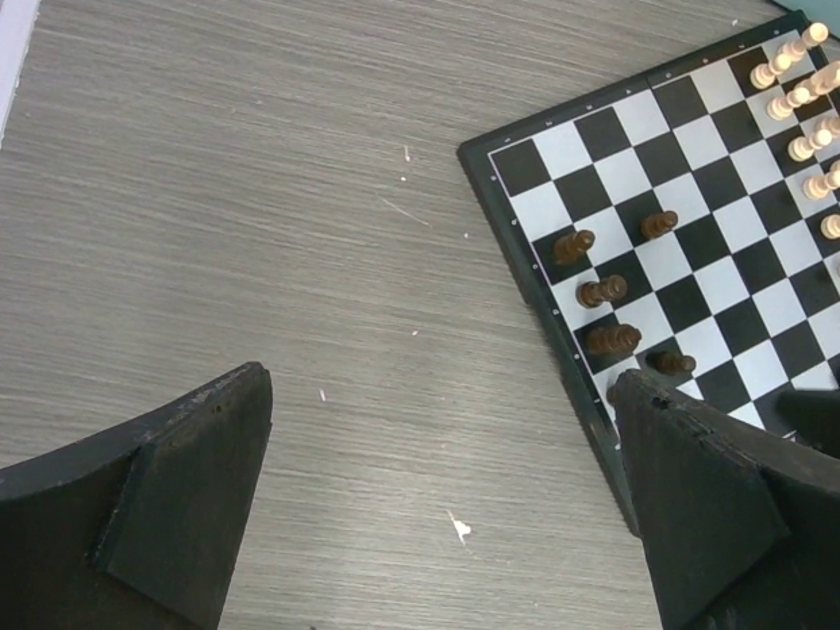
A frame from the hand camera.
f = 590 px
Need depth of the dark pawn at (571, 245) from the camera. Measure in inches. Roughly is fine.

Roughly 14 inches

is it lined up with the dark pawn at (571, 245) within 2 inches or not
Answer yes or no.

No

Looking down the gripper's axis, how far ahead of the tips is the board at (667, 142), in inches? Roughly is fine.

Roughly 10 inches

